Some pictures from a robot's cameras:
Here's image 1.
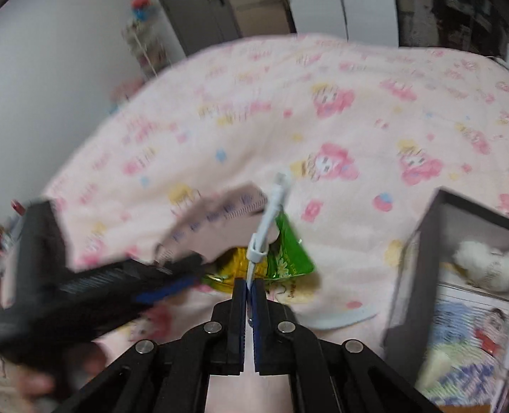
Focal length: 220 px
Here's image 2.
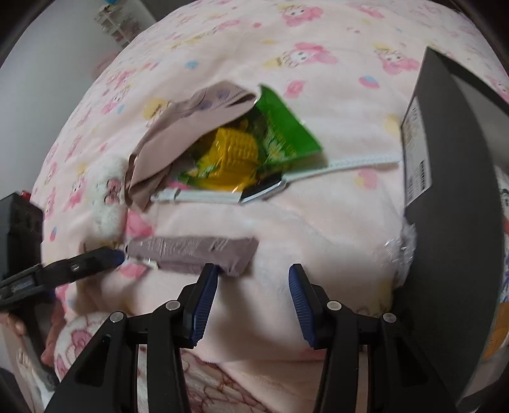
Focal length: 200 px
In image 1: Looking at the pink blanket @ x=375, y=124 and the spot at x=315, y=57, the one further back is the spot at x=315, y=57.
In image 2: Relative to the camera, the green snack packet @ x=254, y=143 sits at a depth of 17.0 cm.
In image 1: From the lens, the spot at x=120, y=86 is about 163.9 cm away.
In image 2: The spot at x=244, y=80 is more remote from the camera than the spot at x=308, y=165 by 5.6 cm.
